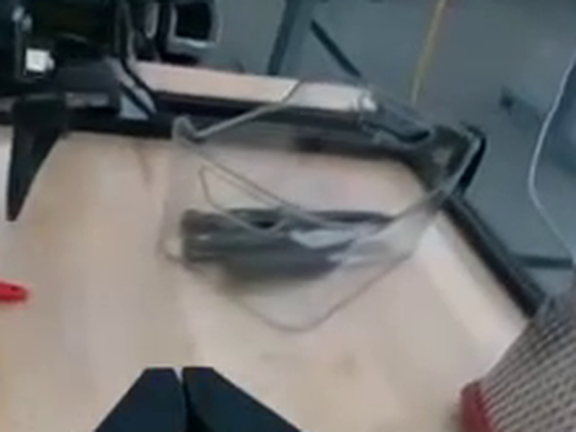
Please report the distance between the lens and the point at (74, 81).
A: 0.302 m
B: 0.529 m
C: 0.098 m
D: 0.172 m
B
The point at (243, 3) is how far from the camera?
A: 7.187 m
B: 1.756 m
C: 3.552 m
C
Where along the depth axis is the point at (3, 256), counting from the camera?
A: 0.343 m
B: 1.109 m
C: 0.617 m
C
